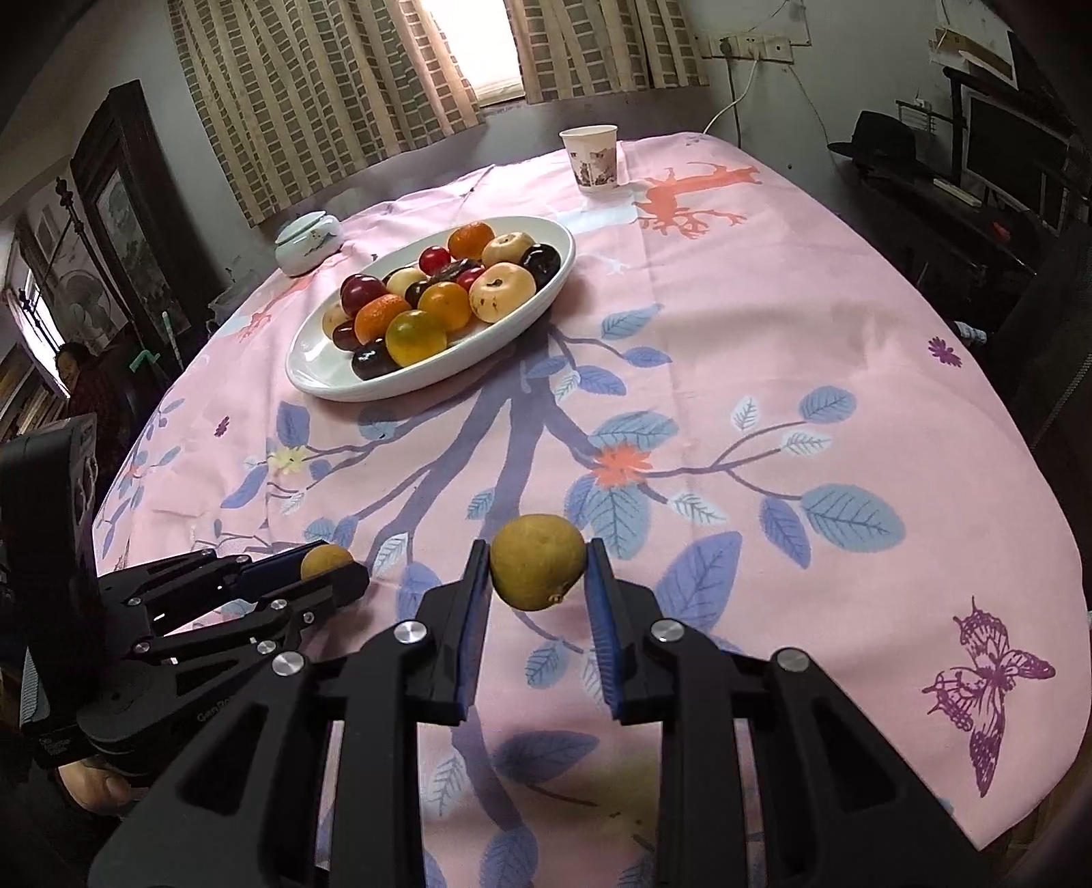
Placing a thin print of this photo face up on a lightbox and looking down, which side would the white plate seen at [316, 365] appear on: left or right?
[A] right
[B] left

B

For someone behind the camera facing the same way, is the white plate seen at [316, 365] on their left-hand side?
[A] no
[B] yes

B

If an ultrasonic sensor beside the lens pinged both, which echo would return last: the dark cherry seen at [540, 260] or the yellow fruit seen at [536, 556]?
[A] the yellow fruit
[B] the dark cherry

B

Would a stick that only spans the distance from the camera to the yellow fruit seen at [536, 556] be long enough to touch the dark cherry seen at [540, 260] from the camera?
[A] yes
[B] no

B

